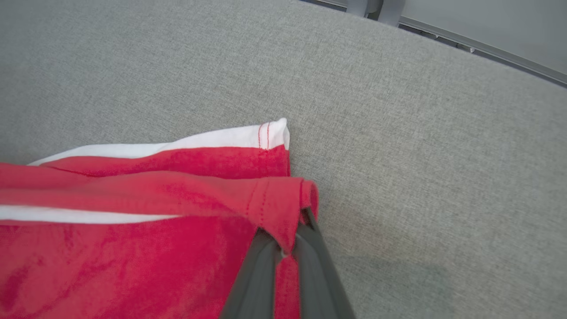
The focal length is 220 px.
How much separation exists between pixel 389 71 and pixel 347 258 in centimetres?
13.6

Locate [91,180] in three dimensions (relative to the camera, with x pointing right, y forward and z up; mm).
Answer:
(-140, 157, -3)

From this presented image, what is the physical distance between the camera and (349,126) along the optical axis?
0.15 m

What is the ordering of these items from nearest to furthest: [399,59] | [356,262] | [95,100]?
[356,262], [399,59], [95,100]

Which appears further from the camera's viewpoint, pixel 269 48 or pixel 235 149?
pixel 269 48

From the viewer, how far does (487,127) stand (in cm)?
13.9

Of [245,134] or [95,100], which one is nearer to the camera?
[245,134]

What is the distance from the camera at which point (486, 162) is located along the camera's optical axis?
5.28 inches

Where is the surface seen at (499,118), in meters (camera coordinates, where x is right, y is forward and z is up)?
(0.145, 0.140, 0.039)

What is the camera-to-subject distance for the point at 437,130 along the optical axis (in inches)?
5.63

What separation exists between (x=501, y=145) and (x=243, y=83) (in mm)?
183

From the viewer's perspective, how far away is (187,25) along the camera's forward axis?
0.20m

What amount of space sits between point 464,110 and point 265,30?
0.16 meters

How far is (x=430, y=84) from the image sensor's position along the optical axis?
0.15m

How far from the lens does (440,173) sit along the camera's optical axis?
5.38 inches

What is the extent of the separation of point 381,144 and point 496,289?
10.7cm

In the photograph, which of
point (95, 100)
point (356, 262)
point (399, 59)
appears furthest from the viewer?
point (95, 100)

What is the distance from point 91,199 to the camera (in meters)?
0.14

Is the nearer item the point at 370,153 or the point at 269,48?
the point at 370,153

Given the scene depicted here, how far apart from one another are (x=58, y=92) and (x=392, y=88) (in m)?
0.30

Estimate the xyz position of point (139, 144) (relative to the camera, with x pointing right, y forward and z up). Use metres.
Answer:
(-0.115, 0.173, 0.026)

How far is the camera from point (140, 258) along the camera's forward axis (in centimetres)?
14.3

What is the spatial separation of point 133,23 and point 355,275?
29.6 centimetres
